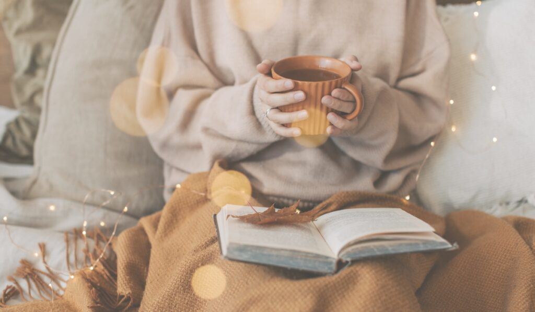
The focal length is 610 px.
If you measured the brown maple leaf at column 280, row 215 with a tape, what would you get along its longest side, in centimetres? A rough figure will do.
Roughly 12 centimetres.

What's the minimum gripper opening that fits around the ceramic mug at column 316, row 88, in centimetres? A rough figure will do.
Roughly 11 centimetres.

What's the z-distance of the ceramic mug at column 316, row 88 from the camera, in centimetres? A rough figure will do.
Roughly 74 centimetres.

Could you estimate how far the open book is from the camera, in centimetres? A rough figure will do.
Roughly 74 centimetres.

